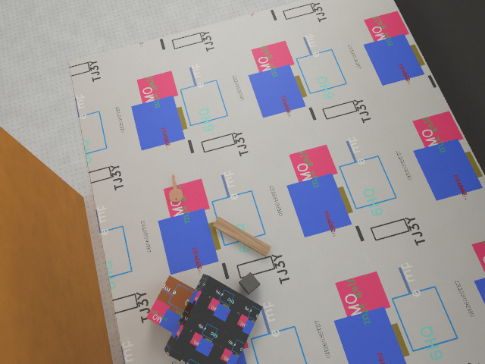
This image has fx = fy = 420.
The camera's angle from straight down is 19 degrees.
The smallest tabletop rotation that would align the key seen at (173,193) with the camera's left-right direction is 81 degrees.
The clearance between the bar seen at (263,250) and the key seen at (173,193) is 7.8 cm.
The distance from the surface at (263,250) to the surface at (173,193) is 20.0 cm.
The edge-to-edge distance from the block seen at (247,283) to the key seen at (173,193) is 18.8 cm.
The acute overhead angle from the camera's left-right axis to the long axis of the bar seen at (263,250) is 30 degrees.
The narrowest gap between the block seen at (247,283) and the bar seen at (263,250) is 4.0 cm.
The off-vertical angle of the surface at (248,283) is 90 degrees.
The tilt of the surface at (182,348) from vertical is 63 degrees.
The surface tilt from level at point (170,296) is 0 degrees.
